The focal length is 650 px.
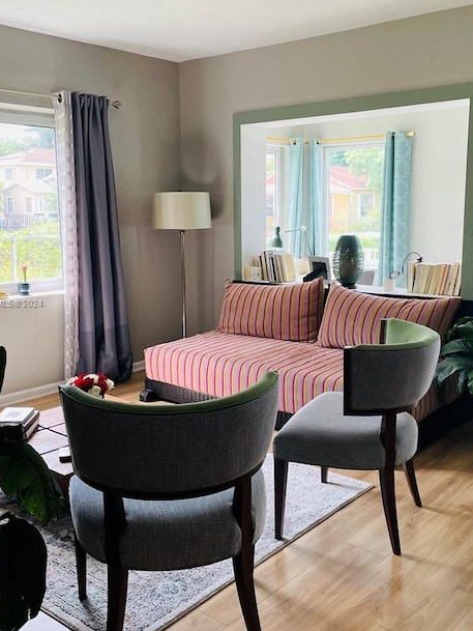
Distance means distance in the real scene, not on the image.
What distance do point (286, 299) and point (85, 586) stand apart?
2686 mm

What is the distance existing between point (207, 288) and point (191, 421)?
3963mm

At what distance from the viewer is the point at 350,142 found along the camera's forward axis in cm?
693

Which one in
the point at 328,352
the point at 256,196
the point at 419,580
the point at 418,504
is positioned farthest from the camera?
the point at 256,196

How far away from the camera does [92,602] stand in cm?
234

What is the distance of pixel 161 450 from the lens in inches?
69.0

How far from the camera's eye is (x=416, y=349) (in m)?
2.51

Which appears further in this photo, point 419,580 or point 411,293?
point 411,293

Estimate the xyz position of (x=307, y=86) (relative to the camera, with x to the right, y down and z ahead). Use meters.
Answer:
(0.53, -1.69, 4.73)

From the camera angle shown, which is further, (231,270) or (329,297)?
(231,270)

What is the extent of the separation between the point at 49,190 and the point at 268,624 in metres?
3.59

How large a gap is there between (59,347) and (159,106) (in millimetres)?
2168

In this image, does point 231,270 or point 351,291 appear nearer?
point 351,291

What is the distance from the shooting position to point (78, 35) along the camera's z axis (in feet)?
15.0

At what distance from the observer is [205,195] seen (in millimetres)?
5172

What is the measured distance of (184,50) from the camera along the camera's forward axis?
5047mm

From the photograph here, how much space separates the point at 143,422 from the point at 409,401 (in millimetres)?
1255

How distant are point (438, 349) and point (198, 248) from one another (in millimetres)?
3299

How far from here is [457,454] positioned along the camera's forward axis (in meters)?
3.65

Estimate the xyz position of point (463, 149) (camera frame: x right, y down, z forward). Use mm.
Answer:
(2175, -1590, 6167)

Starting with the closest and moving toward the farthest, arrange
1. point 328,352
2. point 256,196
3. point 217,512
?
point 217,512 < point 328,352 < point 256,196

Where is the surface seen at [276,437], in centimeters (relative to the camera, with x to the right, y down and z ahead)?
(17, 51, 274)

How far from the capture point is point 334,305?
433 cm
